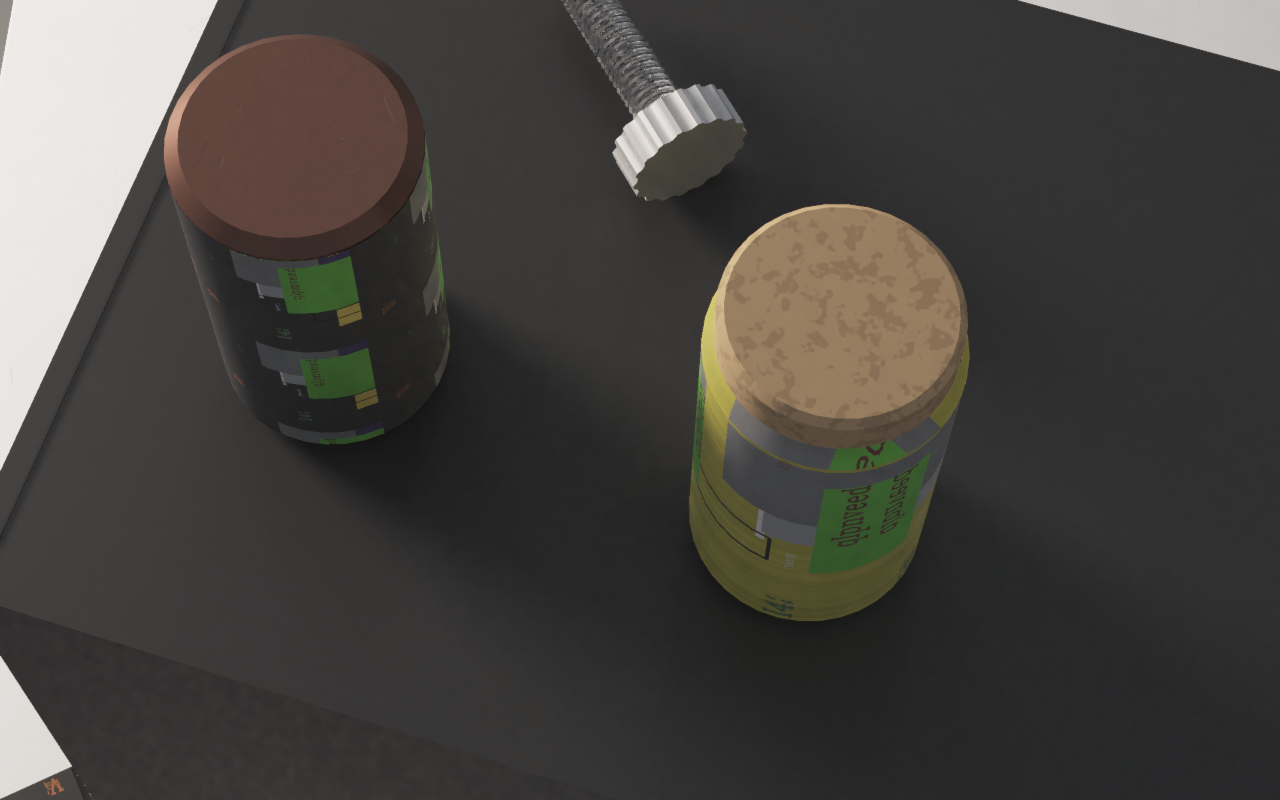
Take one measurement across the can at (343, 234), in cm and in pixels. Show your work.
Real span ≈ 6.3 cm
Endpoints: (193, 261), (435, 218)
Span in pixels = √((435 - 193)² + (261 - 218)²) = 246 px
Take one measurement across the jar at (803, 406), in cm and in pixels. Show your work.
Real span ≈ 6.4 cm
Endpoints: (699, 375), (945, 448)
Span in pixels = √((945 - 699)² + (448 - 375)²) = 257 px
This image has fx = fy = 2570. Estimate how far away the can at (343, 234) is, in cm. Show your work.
Distance from the camera = focal length × real span / span in pixels = 2570 × 6.3 / 246 = 65.8 cm
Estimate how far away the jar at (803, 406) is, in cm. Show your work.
Distance from the camera = focal length × real span / span in pixels = 2570 × 6.4 / 257 = 64.0 cm
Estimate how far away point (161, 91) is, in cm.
141.0
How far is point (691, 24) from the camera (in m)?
0.81
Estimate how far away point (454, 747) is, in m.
0.71
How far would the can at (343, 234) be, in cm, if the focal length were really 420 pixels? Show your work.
Distance from the camera = focal length × real span / span in pixels = 420 × 6.3 / 246 = 10.8 cm
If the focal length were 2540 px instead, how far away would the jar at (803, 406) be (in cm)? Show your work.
Distance from the camera = focal length × real span / span in pixels = 2540 × 6.4 / 257 = 63.3 cm
